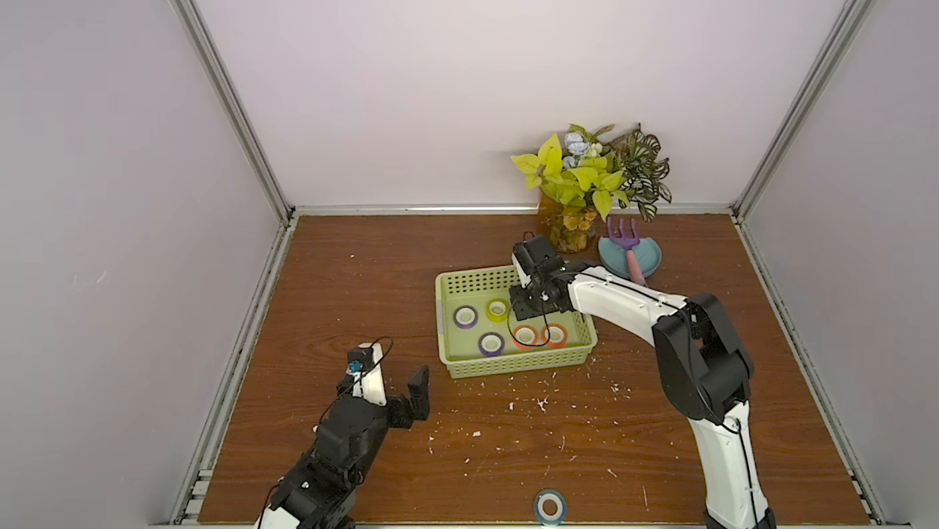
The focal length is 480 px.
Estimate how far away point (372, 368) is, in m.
0.694
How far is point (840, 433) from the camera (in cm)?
92.0
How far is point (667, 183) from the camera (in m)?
0.998
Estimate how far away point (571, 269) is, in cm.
75.1
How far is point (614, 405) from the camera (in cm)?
90.7
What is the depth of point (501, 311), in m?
1.023
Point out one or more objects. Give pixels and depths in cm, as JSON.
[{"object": "blue tape roll", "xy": [550, 504], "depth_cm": 79.8}, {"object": "amber vase with flowers", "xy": [577, 176], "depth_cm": 93.1}]
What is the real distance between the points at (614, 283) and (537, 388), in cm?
34.2
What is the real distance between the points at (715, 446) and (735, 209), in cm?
83.3
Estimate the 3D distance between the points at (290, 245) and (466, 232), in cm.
43.2
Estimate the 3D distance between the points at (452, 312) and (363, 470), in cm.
43.0
